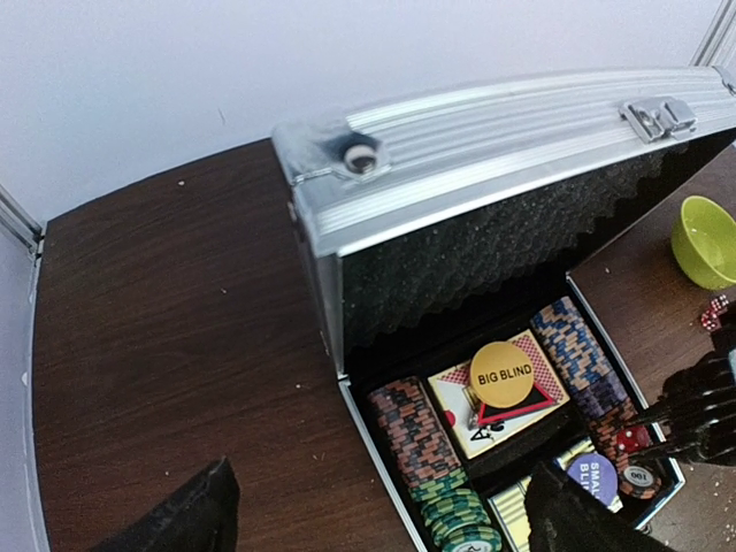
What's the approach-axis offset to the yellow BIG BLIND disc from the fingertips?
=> 14.5 centimetres
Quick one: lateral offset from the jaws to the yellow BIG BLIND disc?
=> 8.3 centimetres to the right
